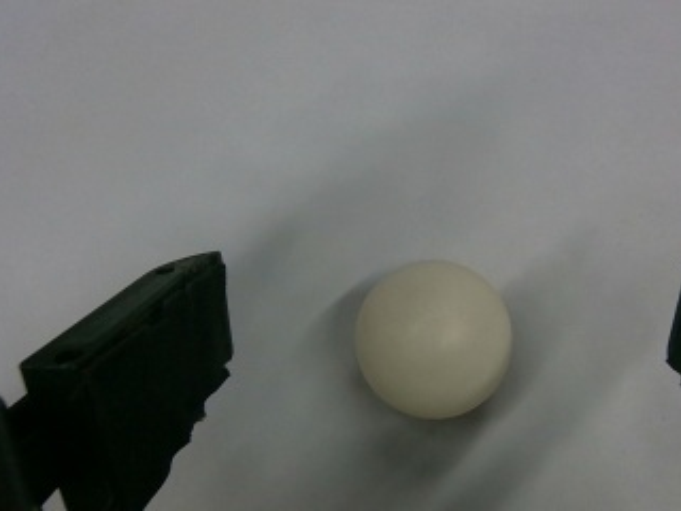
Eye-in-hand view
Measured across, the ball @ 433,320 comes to 4 cm.
